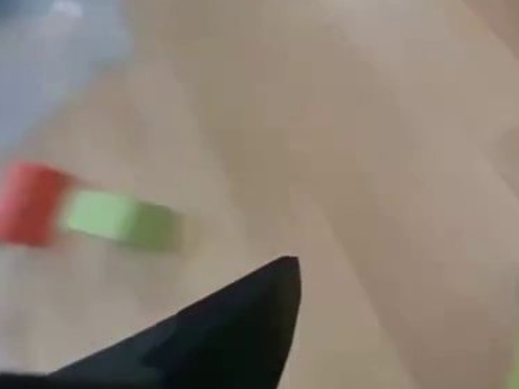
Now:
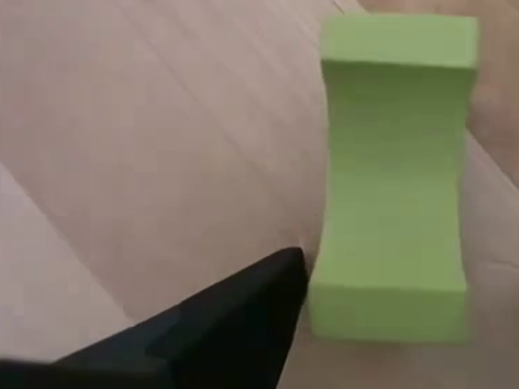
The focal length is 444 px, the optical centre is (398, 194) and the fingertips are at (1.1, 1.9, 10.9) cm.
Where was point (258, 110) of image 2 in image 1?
[496, 296]
